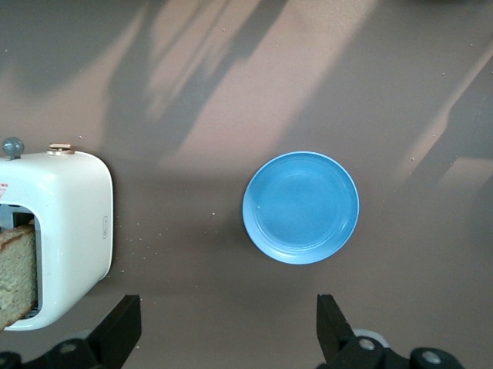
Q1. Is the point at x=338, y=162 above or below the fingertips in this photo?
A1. Above

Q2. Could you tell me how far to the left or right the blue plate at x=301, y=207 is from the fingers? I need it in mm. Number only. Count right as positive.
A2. 102

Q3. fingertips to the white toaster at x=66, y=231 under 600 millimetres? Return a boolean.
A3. True

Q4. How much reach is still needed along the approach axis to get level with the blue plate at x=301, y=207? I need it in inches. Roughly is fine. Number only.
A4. 14

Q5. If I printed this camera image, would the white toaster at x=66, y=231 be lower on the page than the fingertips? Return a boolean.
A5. False

